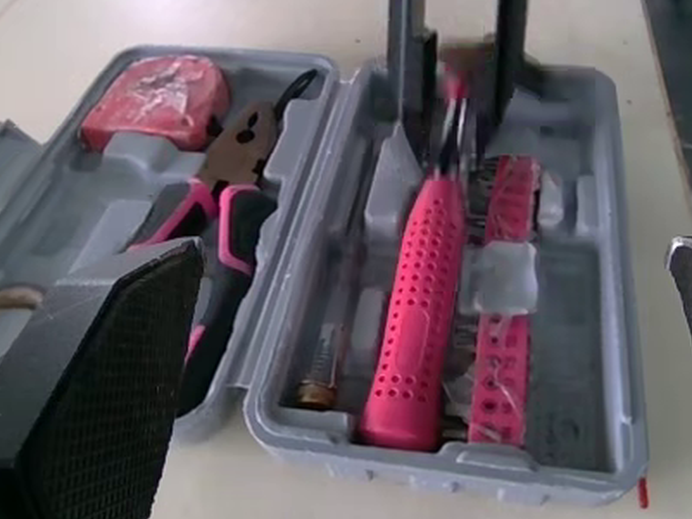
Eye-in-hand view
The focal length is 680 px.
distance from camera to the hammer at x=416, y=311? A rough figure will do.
I'd say 9 in.
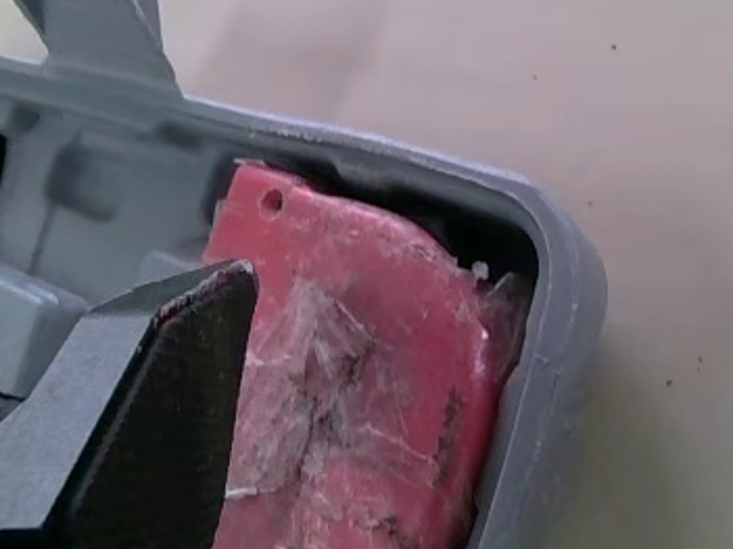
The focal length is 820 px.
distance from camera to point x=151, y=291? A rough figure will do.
I'd say 3 in.
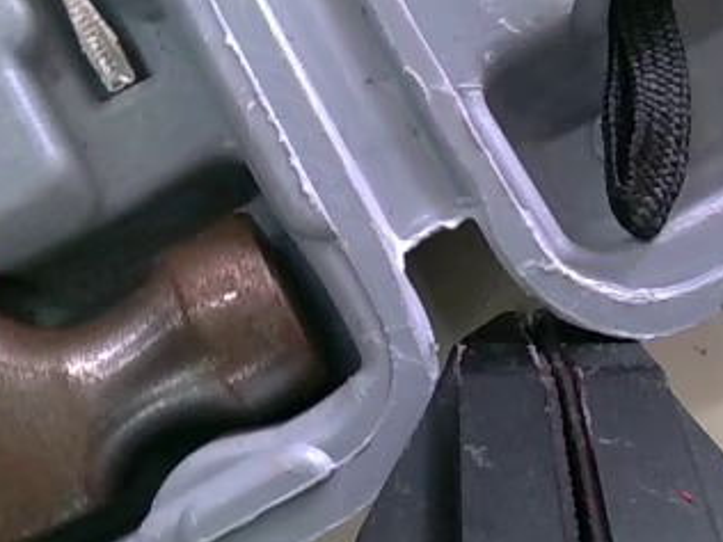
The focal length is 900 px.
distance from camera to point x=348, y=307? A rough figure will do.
I'd say 3 in.
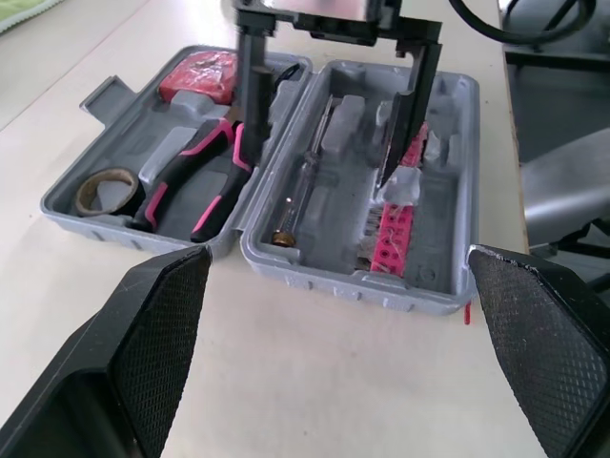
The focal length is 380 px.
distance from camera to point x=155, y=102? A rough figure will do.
I'd say 12 in.
